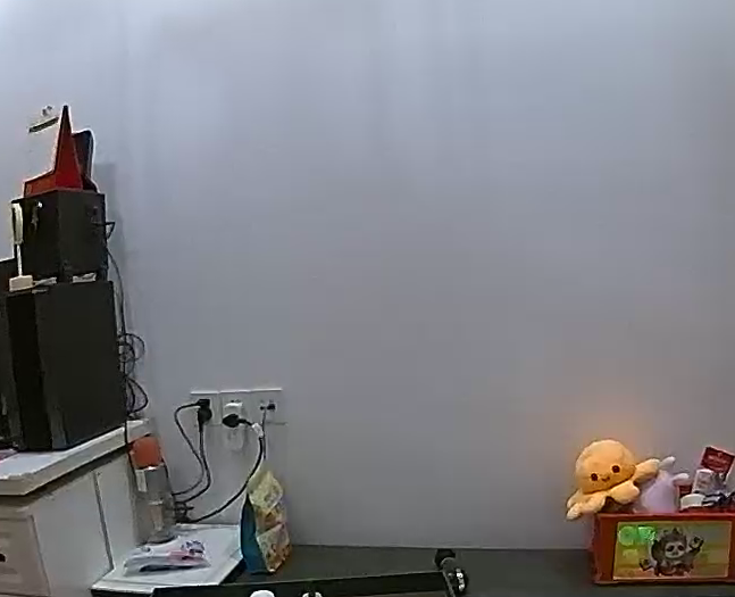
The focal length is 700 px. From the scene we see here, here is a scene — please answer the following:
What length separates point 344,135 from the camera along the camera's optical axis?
5.365 feet

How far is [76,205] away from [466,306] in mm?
938

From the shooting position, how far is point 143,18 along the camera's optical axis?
1755mm

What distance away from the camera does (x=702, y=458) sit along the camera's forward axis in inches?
57.60

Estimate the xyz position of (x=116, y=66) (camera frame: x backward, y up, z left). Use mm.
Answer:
(-1771, 665, 677)

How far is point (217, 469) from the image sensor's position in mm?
1699

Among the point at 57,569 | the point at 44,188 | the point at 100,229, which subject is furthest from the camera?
the point at 100,229

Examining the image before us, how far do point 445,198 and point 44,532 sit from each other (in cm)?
112.0

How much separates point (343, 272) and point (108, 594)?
2.949 ft

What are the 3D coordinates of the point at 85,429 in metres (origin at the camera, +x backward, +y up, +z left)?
(-1.527, -0.274, 0.661)

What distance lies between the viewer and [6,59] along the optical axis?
6.100 ft

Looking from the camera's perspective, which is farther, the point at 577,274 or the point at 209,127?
the point at 209,127

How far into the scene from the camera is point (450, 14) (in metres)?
1.58

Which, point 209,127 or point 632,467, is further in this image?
point 209,127

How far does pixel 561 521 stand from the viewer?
1.53 meters

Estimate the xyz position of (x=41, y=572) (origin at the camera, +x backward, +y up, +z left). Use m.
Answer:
(-1.230, -0.510, 0.673)

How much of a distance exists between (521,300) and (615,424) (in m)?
0.35

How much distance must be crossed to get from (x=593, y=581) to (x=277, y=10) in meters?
1.54

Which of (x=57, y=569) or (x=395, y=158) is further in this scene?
(x=395, y=158)

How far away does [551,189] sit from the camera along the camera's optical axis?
60.47 inches

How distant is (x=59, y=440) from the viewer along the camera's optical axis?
56.96 inches

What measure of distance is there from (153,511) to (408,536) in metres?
0.63

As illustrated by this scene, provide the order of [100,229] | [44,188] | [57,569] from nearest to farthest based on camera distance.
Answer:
[57,569]
[44,188]
[100,229]
